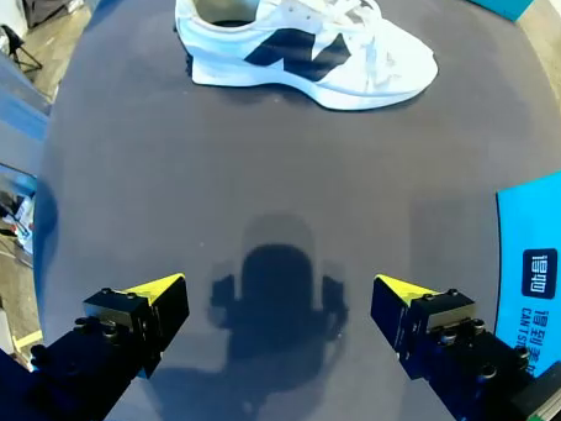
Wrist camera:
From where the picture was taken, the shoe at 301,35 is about 0.19 m away.
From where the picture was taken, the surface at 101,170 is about 0.26 m away.
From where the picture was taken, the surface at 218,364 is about 0.24 m away.
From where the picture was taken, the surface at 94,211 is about 0.25 m away.
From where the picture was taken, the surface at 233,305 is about 0.24 m away.
